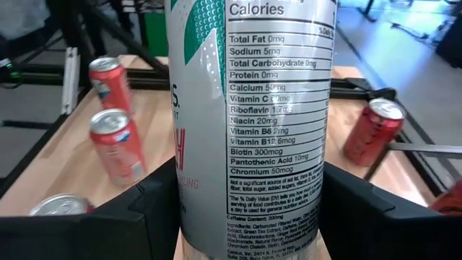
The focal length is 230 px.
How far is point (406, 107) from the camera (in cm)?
192.6
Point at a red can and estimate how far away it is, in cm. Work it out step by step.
Location: (379, 123)
Opposite edges: (353, 162), (393, 102)
Span in pixels = sqrt((393 - 353)^2 + (162 - 102)^2) = 72 px
Actual span: about 12.6 cm
Depth = focal length * actual span / span in pixels = 230 * 12.6 / 72 = 40.2 cm
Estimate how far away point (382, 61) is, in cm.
255.8
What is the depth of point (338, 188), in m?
0.077
